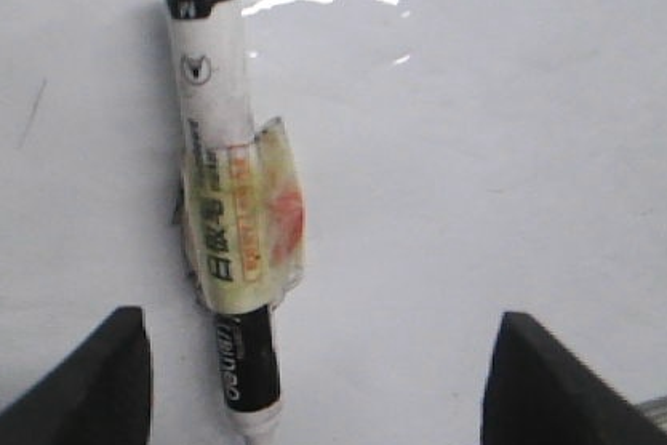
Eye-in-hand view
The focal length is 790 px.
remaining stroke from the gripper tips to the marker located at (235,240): 2.4 inches
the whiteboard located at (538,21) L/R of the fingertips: right
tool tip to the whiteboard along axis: 4.1 inches
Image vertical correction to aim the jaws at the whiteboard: up
